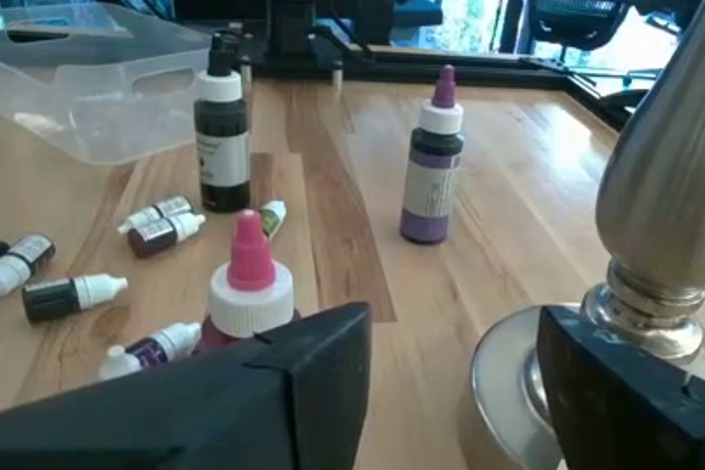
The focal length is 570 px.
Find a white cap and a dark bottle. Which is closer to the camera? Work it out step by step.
White cap: pixel (7, 273), depth ≈ 30.2 cm
Dark bottle: pixel (217, 107), depth ≈ 36.3 cm
Compare the depths: 30.2 < 36.3
Closer: white cap
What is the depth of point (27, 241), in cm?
32.0
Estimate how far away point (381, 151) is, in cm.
53.2
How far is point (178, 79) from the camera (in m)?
0.46
